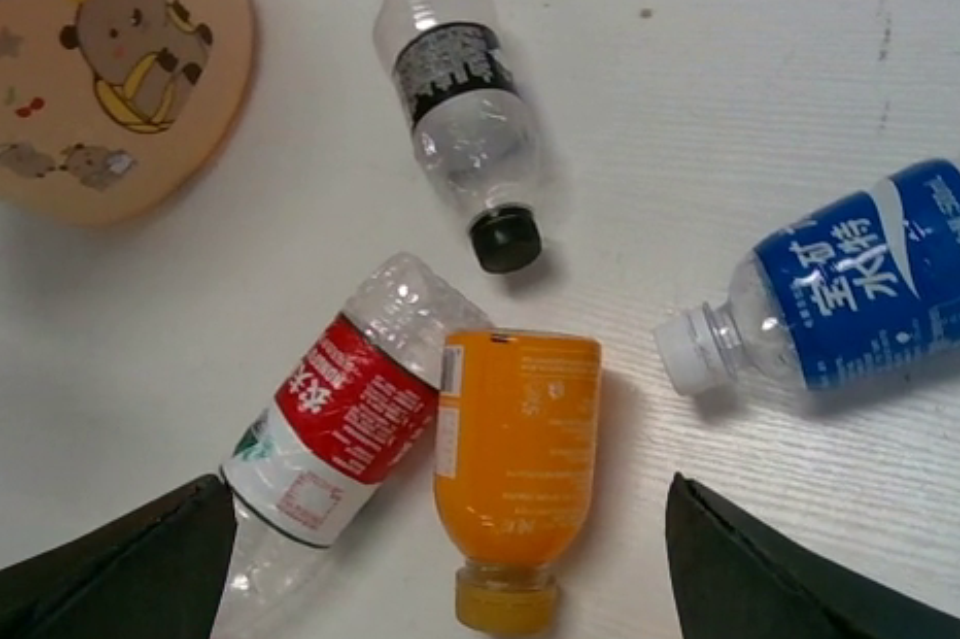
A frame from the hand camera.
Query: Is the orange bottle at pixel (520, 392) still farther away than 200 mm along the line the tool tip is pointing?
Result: No
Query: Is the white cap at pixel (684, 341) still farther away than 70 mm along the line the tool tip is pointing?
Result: Yes
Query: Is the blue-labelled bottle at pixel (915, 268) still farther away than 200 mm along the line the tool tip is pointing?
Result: No
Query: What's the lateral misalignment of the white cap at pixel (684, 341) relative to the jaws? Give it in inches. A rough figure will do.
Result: 3 in to the right to line up with the white cap at pixel (684, 341).
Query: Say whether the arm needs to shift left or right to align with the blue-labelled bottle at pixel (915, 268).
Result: Right for the blue-labelled bottle at pixel (915, 268).
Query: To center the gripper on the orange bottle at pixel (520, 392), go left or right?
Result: My answer: right.
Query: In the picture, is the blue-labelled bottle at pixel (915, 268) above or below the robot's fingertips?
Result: In the picture, the blue-labelled bottle at pixel (915, 268) is above the robot's fingertips.
